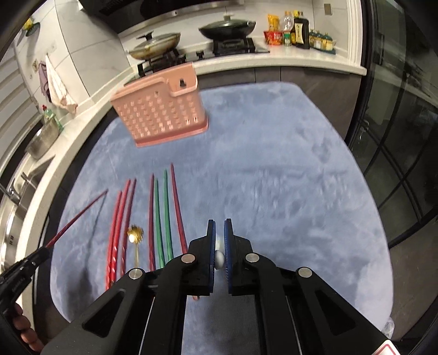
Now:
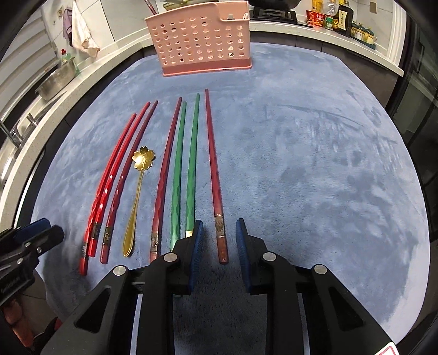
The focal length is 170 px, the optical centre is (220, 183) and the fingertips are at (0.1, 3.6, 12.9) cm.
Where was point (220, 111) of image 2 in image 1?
[183, 187]
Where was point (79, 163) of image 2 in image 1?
[85, 233]
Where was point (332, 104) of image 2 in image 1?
[278, 154]
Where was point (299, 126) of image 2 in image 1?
[244, 191]
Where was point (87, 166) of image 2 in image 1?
[93, 237]
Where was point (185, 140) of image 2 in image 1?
[161, 217]
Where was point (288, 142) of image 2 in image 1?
[234, 210]
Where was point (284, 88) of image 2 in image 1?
[235, 150]
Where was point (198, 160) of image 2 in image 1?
[172, 233]
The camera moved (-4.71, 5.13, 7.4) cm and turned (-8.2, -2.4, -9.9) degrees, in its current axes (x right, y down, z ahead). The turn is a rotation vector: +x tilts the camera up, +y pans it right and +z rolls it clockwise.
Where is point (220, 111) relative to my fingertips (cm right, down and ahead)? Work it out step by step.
Match in image 1: (183, 187)
Lens distortion: too large to triangulate
Depth ≈ 20.7 cm
Right of the camera ≈ 0.0 cm
Down from the camera ≈ -9.3 cm
From the fingertips = (right, down, depth) - fingertips = (0.0, -9.3, 20.7) - (0.1, 3.6, 12.9) = (-0.1, -12.9, 7.8) cm
Between the fingers? no
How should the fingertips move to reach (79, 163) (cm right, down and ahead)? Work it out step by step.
Match in image 1: (85, 233)
Lens distortion: too large to triangulate
Depth ≈ 20.7 cm
Right of the camera ≈ -23.1 cm
Down from the camera ≈ -3.4 cm
From the fingertips = (right, down, depth) - fingertips = (-23.1, -3.4, 20.7) - (0.1, 3.6, 12.9) = (-23.2, -7.0, 7.8) cm
Between the fingers? no
